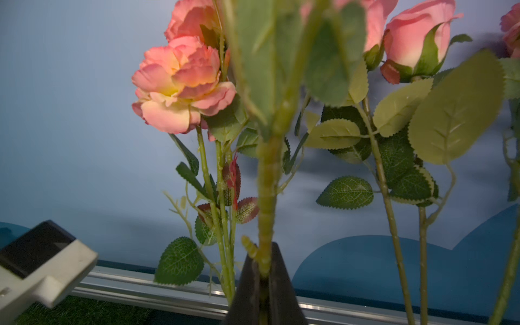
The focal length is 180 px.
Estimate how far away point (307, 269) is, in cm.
31.2
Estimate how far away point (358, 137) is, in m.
0.153
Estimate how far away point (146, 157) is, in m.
0.299
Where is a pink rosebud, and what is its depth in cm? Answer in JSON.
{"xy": [179, 91], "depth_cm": 11.6}
